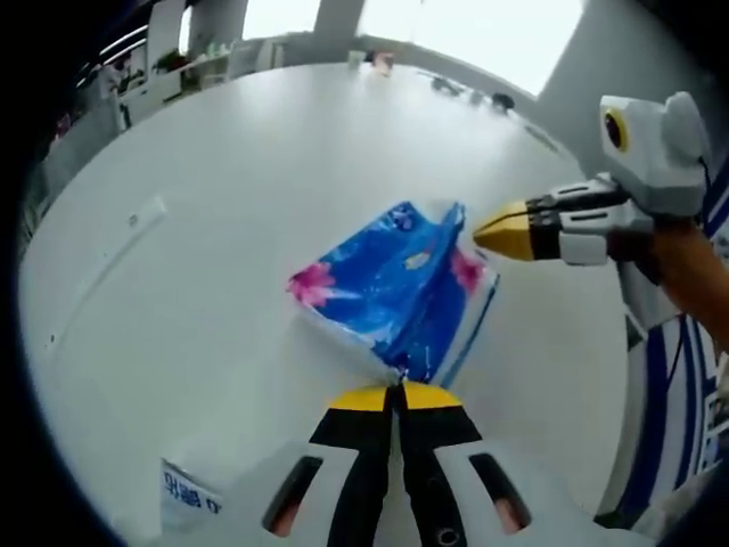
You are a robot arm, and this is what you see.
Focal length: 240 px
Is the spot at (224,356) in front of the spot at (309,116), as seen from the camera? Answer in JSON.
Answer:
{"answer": true}
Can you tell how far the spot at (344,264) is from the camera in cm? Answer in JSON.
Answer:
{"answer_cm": 14.9}
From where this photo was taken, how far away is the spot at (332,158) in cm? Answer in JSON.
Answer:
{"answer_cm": 25.6}
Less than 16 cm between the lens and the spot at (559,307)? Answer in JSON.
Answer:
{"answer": false}
